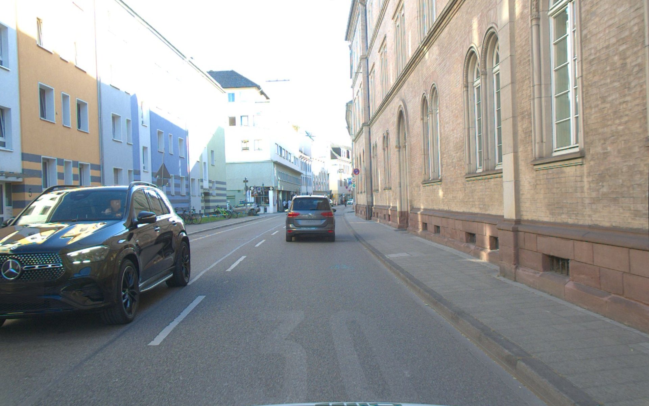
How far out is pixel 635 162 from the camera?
5.73m

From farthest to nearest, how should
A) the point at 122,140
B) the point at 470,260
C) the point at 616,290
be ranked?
1. the point at 122,140
2. the point at 470,260
3. the point at 616,290

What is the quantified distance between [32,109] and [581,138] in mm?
20258

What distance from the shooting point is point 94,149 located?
26.6m

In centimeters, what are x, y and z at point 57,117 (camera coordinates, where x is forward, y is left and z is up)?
(2281, 1139, 328)

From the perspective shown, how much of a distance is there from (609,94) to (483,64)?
5693 millimetres

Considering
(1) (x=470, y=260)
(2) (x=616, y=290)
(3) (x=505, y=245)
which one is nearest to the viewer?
(2) (x=616, y=290)

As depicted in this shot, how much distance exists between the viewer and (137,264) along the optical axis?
23.9ft

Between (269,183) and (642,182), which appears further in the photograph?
(269,183)

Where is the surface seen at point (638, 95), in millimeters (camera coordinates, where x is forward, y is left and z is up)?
(5624, -3178, 1023)

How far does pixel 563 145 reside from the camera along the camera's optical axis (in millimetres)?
7603

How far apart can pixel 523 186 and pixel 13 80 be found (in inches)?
731

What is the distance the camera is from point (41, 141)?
21.4m

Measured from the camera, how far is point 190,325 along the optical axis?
6.63m

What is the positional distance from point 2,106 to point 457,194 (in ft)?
51.5

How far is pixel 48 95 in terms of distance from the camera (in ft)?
74.4

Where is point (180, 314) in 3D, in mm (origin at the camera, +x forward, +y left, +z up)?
(7199, 1969, -1442)

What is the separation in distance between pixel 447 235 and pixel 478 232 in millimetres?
2978

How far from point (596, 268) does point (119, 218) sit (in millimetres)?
6117

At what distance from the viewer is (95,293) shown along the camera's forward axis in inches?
245

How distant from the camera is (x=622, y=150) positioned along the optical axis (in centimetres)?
593

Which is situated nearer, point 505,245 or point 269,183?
point 505,245

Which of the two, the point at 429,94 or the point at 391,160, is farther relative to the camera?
the point at 391,160
